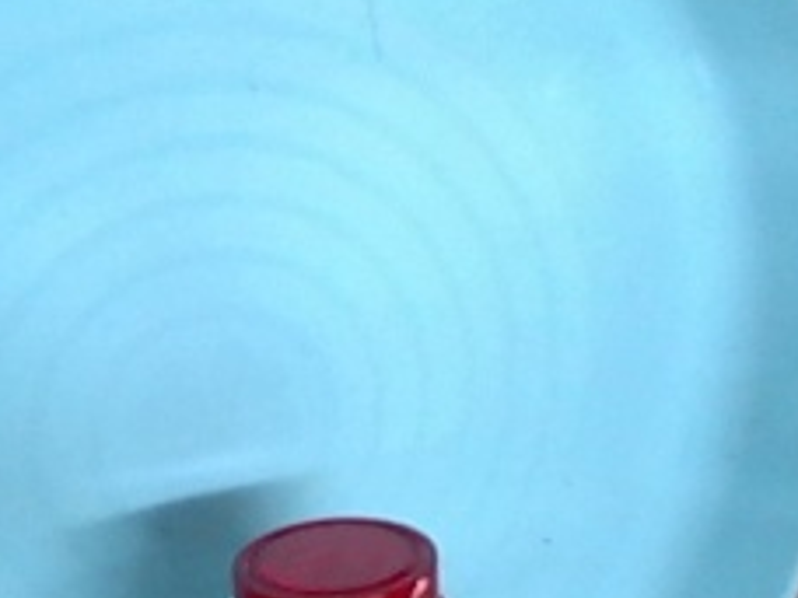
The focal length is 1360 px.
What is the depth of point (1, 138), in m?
0.15
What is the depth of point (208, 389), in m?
0.17
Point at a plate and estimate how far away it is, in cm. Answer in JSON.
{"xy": [124, 82], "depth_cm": 15.6}
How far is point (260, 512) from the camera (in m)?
0.18
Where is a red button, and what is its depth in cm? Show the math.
Location: (334, 589)
Endpoints: (236, 594), (439, 594)
Span in pixels = 439 - 236 = 203 px
True span: about 2.2 cm
Depth = focal length * true span / span in pixels = 1360 * 2.2 / 203 = 14.7 cm
